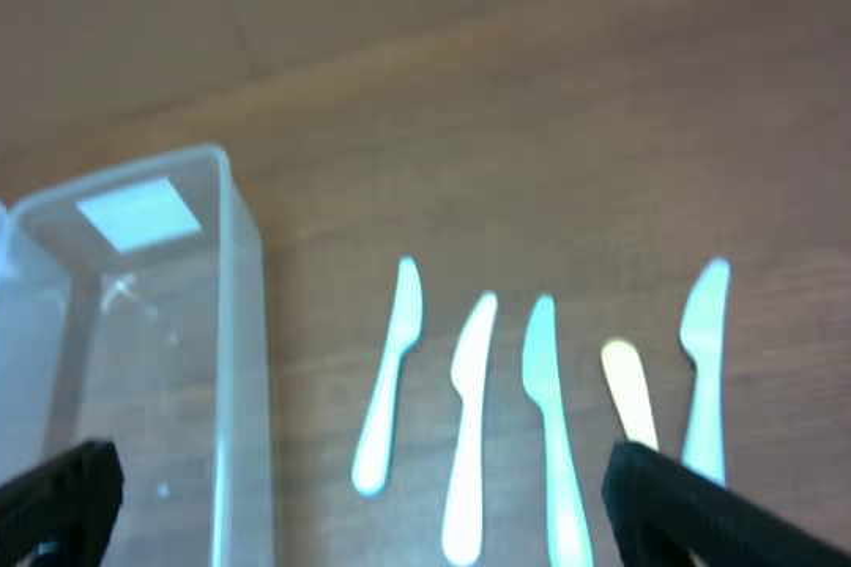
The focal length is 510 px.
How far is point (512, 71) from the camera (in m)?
0.488
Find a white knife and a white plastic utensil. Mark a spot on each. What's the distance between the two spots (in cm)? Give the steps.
White knife: pixel (703, 315), depth ≈ 32.4 cm
White plastic utensil: pixel (371, 462), depth ≈ 32.9 cm
Offset across the image ≈ 23.3 cm
Depth offset = 32.9 − 32.4 = 0.5 cm
Total distance = √(offset across the image² + depth offset²) = √(23.3² + 0.5²) = 23.3 cm
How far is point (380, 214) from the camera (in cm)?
43.5
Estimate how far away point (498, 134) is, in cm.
45.0
